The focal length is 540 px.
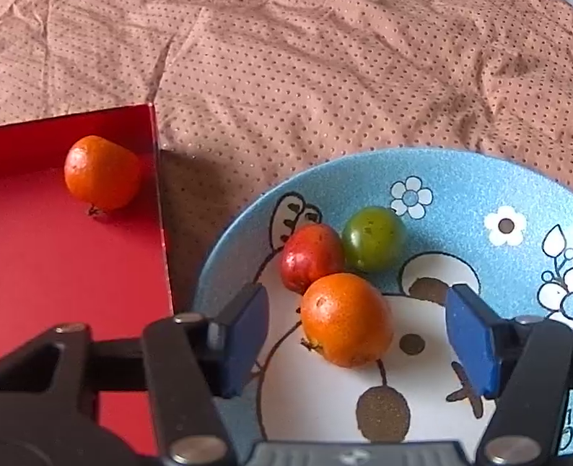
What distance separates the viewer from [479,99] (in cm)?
32.3

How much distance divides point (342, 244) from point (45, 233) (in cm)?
15.3

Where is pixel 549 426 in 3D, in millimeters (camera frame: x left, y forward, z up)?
(-34, 63, -27)

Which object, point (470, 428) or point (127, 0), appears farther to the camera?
point (127, 0)

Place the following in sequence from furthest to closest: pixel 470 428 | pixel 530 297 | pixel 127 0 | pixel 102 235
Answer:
pixel 127 0
pixel 102 235
pixel 530 297
pixel 470 428

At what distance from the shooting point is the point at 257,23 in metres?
0.355

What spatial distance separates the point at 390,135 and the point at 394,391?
14.2 cm

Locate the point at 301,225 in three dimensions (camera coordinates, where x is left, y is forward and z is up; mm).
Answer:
(-7, 261, 4)

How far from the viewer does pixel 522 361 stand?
0.083m

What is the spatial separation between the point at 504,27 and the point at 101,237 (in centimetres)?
32.2

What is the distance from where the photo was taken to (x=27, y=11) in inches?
15.24

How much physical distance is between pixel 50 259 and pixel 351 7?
0.268 metres

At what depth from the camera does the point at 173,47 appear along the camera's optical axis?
35.4 cm

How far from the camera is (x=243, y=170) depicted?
0.290 m

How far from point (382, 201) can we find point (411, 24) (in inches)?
6.15

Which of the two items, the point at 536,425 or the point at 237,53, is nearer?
the point at 536,425

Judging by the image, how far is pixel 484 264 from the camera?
0.827 ft

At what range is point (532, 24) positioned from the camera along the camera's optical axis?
379 mm

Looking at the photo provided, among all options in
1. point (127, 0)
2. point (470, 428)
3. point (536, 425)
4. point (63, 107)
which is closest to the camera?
point (536, 425)

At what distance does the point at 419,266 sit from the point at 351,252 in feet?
0.129

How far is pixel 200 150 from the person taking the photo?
29.9cm

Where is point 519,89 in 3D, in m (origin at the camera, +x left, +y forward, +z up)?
(-0.152, 0.318, 0.092)
